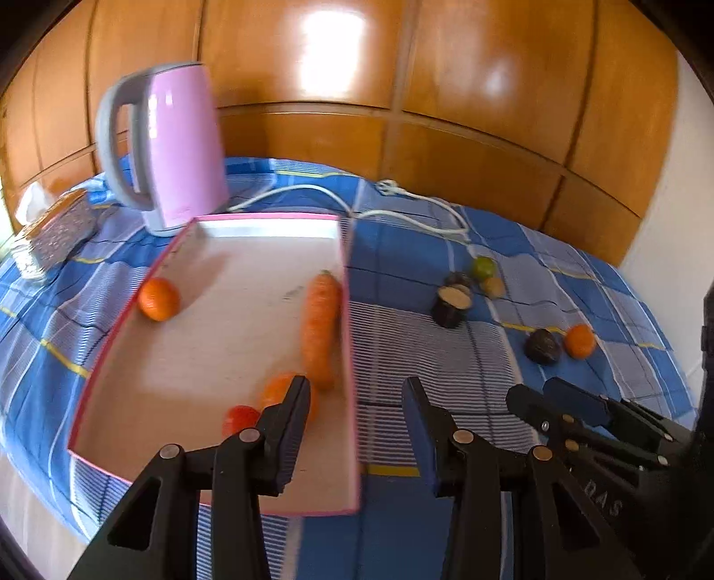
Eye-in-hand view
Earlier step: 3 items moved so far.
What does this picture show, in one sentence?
A black robotic gripper faces a cloth-covered table with a shallow box of produce, a kettle and some loose fruit-like items.
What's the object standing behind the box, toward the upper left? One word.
Kettle
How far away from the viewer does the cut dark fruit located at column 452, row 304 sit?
231mm
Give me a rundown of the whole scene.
A table with a blue checked cloth holds a shallow white box with a pink rim, with some orange and red produce and a carrot inside. A pink kettle with a grey handle and a tissue box sit to the left, and a few small fruit-like items lie on the cloth to the right. Black gripper parts show along the bottom, with wood panelling behind the table.
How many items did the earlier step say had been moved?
3 items
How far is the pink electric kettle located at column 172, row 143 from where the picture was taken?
227mm
